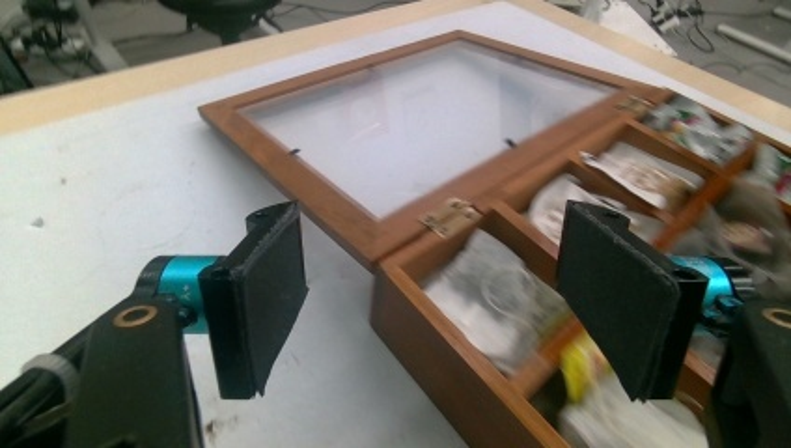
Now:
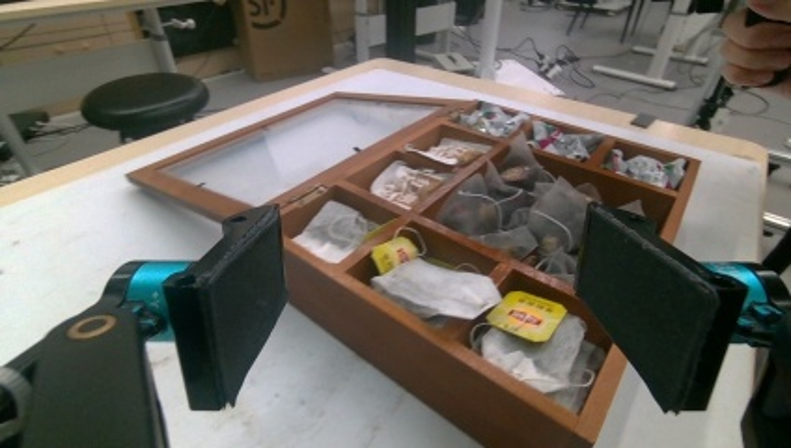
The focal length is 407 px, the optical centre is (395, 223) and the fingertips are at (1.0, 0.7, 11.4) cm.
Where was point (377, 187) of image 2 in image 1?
[540, 214]
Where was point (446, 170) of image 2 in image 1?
[644, 211]
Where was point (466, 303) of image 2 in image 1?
out of view
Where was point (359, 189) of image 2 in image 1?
[521, 219]
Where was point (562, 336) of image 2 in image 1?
out of view
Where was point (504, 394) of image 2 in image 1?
out of view
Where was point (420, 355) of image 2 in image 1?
out of view
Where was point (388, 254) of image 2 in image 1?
[580, 363]
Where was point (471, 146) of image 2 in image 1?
[665, 168]
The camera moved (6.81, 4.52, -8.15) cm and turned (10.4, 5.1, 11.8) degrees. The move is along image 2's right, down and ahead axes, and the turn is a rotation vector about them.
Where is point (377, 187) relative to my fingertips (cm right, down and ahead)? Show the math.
Match in image 1: (540, 214)
Lens distortion: small
Corrected for the turn = (540, 214) rotated by (-10.4, -5.1, -11.8) degrees = (504, 262)
Parallax in x = 504 - 377 = 127 px
Pixels from centre = 504 - 395 = 109 px
Depth = (focal length · move right - pixels from centre · move ahead) / parallax = (407 · 6.81 - 109 · (-8.15)) / 127 = (2771.67 - (-888.35)) / 127 = 3660.02 / 127 = 28.8 cm
Right of the camera = (x - centre x) · depth / focal length = (377 - 395) · 28.8 / 407 = -1.3 cm
Down from the camera = (y - centre y) · depth / focal length = (187 - 223) · 28.8 / 407 = -2.5 cm
From the fingertips = (right, down, depth) - fingertips = (-1.3, -2.5, 28.8) - (1.0, 0.7, 11.4) = (-2.3, -3.2, 17.4) cm
Between the fingers? no
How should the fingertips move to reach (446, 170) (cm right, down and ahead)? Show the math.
Match in image 1: (644, 211)
Lens distortion: small
Corrected for the turn = (644, 211) rotated by (-10.4, -5.1, -11.8) degrees = (597, 239)
Parallax in x = 597 - 446 = 151 px
Pixels from centre = 597 - 395 = 202 px
Depth = (focal length · move right - pixels from centre · move ahead) / parallax = (407 · 6.81 - 202 · (-8.15)) / 151 = (2771.67 - (-1646.3)) / 151 = 4417.97 / 151 = 29.3 cm
Right of the camera = (x - centre x) · depth / focal length = (446 - 395) · 29.3 / 407 = 3.7 cm
Down from the camera = (y - centre y) · depth / focal length = (170 - 223) · 29.3 / 407 = -3.8 cm
From the fingertips = (right, down, depth) - fingertips = (3.7, -3.8, 29.3) - (1.0, 0.7, 11.4) = (2.7, -4.5, 17.9) cm
Between the fingers? no
